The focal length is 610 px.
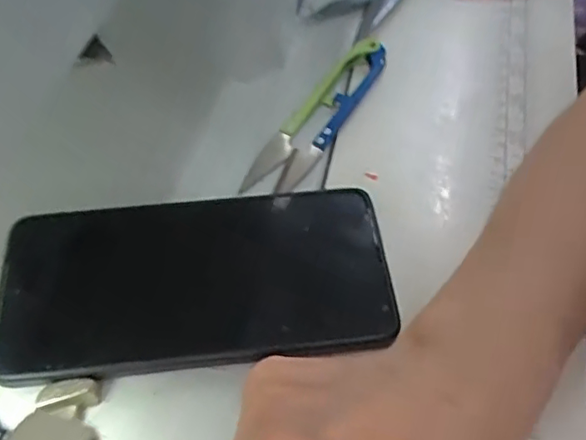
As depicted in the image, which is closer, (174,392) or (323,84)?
(174,392)

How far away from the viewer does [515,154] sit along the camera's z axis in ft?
1.022

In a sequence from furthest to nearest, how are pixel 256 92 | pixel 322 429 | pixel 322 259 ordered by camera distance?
1. pixel 256 92
2. pixel 322 259
3. pixel 322 429

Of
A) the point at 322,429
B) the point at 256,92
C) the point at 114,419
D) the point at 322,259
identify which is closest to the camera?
the point at 322,429

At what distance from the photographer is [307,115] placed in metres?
0.326

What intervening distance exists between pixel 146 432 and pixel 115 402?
0.72 inches

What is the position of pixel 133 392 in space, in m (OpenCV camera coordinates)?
(-0.063, 0.068, 0.242)

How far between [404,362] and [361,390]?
0.021 meters

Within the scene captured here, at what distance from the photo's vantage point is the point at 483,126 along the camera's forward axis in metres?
0.324

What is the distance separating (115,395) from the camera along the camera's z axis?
0.242m

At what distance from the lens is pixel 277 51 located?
0.331m

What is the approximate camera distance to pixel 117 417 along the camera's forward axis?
237mm

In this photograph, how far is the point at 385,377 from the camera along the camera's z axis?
7.83 inches

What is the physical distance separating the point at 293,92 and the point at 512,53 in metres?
0.132

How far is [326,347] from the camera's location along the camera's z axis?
24.5 centimetres

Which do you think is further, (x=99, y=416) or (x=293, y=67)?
(x=293, y=67)

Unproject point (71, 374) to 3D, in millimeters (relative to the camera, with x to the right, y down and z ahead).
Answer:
(-86, 60, 238)

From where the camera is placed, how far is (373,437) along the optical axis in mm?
181

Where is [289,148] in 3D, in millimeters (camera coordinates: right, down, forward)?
(-2, -36, 312)

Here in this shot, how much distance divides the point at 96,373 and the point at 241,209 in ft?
0.310

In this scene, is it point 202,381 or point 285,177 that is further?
point 285,177

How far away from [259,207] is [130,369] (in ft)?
0.299

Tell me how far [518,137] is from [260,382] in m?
0.202
